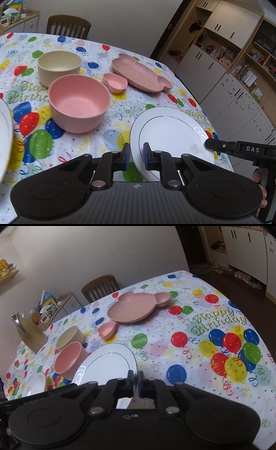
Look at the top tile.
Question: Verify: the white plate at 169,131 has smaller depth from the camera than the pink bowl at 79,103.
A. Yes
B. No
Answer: A. Yes

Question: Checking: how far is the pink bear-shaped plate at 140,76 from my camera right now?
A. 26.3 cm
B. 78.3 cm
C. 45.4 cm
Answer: C. 45.4 cm

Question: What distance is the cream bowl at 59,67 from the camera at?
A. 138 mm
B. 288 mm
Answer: B. 288 mm

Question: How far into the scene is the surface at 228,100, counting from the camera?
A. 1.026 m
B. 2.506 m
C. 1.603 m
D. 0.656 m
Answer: C. 1.603 m

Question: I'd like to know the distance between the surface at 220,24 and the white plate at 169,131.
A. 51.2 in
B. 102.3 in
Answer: B. 102.3 in

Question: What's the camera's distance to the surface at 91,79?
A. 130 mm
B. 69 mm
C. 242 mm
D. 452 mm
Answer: C. 242 mm

